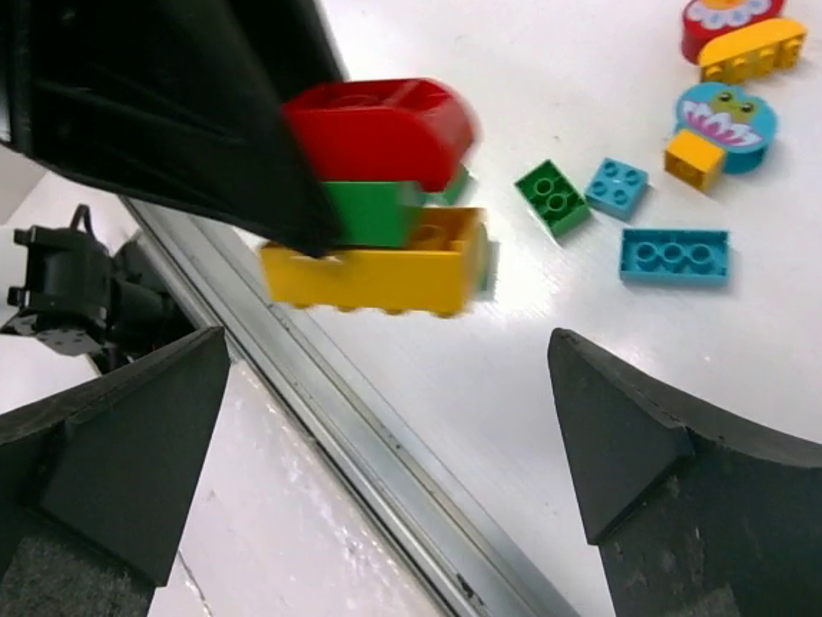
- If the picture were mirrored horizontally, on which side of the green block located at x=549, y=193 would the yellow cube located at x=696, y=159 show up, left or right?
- Left
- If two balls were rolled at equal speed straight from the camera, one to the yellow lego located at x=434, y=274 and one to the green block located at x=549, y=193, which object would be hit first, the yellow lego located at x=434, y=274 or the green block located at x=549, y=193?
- The yellow lego
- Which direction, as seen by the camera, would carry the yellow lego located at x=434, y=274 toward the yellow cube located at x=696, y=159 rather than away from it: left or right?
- Right
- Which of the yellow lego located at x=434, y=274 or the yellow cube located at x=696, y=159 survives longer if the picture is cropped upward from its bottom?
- The yellow cube
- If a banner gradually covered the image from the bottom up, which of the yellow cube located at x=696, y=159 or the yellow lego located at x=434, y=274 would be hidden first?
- The yellow lego
